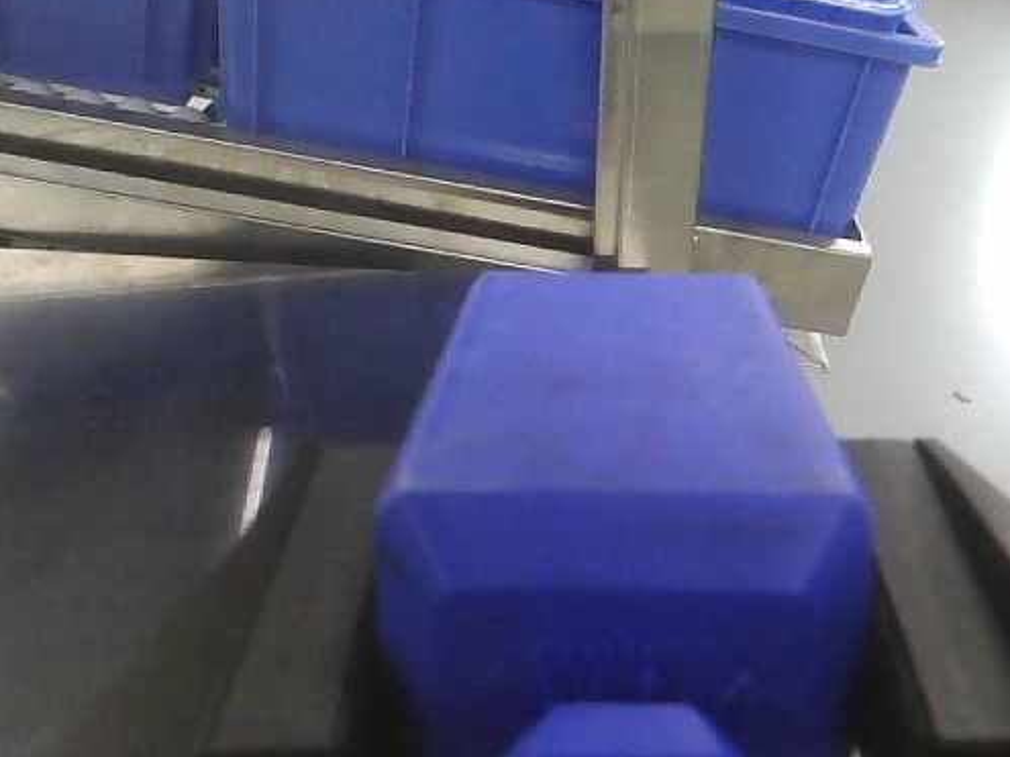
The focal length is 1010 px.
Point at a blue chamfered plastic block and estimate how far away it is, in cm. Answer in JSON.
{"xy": [625, 515], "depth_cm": 7.7}
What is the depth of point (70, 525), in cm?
42.0
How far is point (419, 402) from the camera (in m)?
0.513
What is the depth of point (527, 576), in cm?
7.6
